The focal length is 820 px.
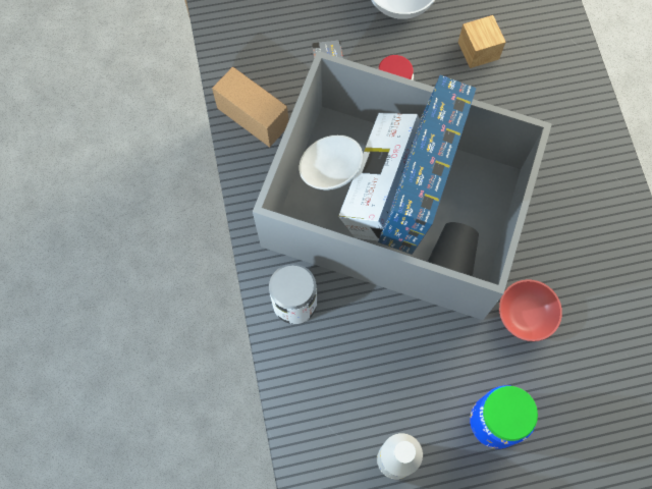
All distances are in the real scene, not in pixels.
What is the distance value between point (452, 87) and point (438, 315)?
1.273ft

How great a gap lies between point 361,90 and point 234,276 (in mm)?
887

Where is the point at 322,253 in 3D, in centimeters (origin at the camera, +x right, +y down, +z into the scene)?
(-0.6, 1.4, 132.8)

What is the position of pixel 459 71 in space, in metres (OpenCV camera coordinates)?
(0.252, -0.324, 1.524)

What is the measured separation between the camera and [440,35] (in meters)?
1.549

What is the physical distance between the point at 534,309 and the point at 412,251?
0.256 m

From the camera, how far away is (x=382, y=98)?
4.568ft

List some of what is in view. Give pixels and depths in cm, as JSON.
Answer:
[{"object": "box", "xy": [379, 175], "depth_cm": 129.8}, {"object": "bowl", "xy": [331, 162], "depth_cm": 135.7}, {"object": "cup", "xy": [455, 248], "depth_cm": 132.7}]

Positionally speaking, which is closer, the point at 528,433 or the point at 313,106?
the point at 528,433

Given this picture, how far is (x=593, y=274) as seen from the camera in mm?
1397

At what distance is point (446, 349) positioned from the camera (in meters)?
1.356

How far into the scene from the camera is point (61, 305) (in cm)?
212.7

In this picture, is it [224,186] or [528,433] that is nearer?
[528,433]

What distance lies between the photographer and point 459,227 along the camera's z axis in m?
1.344

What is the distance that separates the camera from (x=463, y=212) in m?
1.431

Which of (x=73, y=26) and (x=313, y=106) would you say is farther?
(x=73, y=26)

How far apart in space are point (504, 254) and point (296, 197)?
1.266 ft

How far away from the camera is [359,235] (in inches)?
52.27
